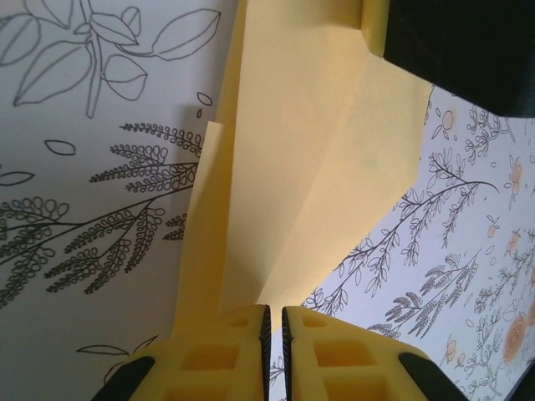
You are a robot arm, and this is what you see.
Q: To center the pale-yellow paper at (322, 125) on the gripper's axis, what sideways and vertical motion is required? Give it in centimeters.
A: 1.5 centimeters to the right, then 4.8 centimeters up.
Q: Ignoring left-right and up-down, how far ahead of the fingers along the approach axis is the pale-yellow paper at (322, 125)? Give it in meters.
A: 0.037 meters.
